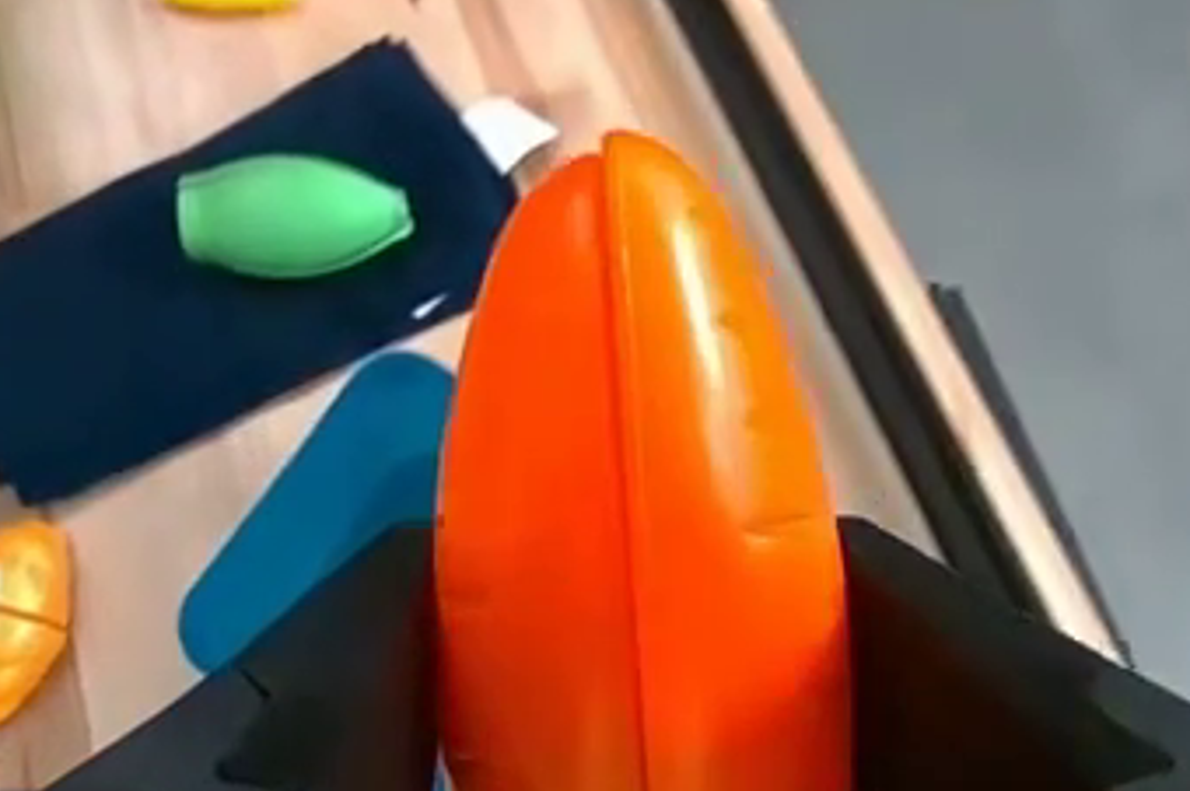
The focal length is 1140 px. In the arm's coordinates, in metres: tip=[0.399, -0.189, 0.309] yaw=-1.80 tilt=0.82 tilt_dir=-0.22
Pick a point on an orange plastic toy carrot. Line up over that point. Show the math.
Orange plastic toy carrot: pixel (642, 631)
Going straight down, the gripper lands at: (646, 569)
Gap right in the picture ≈ -0.002 m
Gap up in the picture ≈ -0.012 m
Picture right, in the arm's axes = (cos(yaw), sin(yaw)) = (cos(-1.80), sin(-1.80)) = (-0.227, -0.974)
Picture up, in the arm's axes = (-sin(yaw), cos(yaw)) = (0.974, -0.227)
Move = gap right × picture right + gap up × picture up = -0.002 × (-0.227, -0.974) + (-0.012) × (0.974, -0.227) = (-0.011, 0.005) m
New position = tip + move = (0.399, -0.189) + (-0.011, 0.005) = (0.388, -0.184) m
Length of the move = √((-0.011)² + 0.005²) = 0.012 m
Lined up before moving (within 0.02 m)? 0.012 < 0.02, so yes
